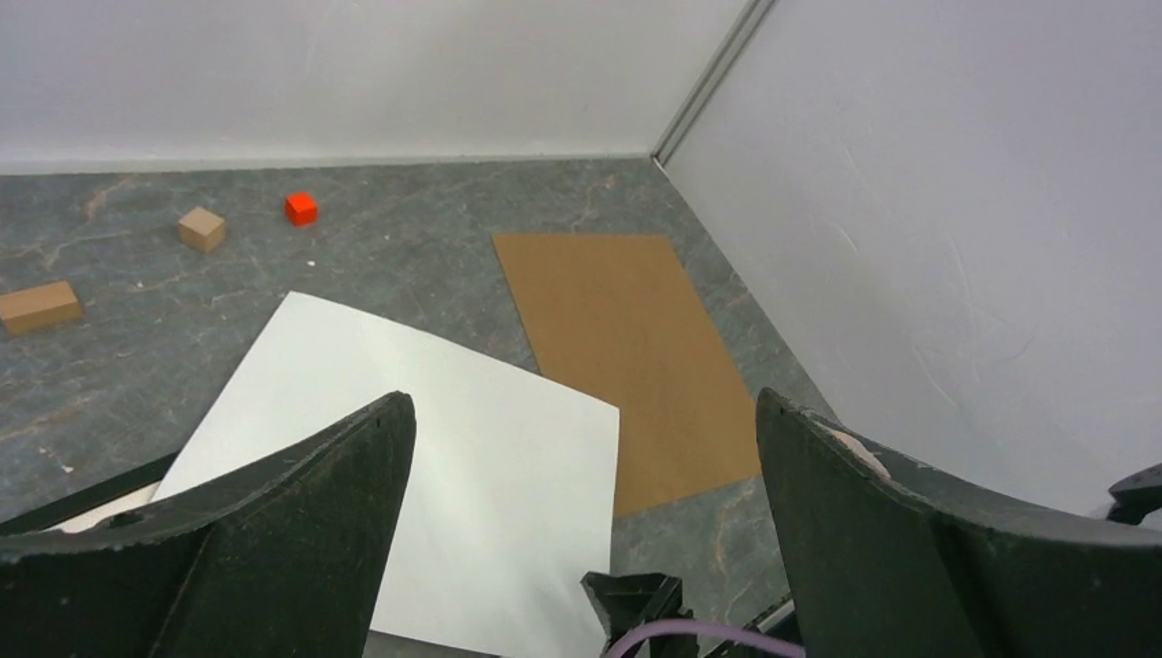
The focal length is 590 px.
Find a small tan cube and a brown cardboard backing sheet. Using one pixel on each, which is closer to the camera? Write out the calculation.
Small tan cube: pixel (199, 226), depth ≈ 59.4 cm
Brown cardboard backing sheet: pixel (618, 328), depth ≈ 80.1 cm
Comparison: 59.4 < 80.1
Answer: small tan cube
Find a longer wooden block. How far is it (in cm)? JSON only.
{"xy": [37, 307], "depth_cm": 49.7}
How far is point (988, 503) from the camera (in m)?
0.079
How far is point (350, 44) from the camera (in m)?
0.664
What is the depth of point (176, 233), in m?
0.611
